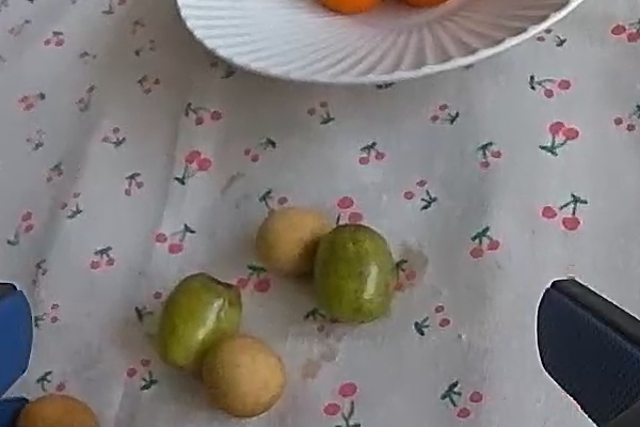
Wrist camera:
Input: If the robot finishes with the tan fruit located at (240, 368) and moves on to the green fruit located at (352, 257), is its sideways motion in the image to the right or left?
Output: right
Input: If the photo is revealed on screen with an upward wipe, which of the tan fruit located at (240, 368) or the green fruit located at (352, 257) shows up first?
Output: the tan fruit
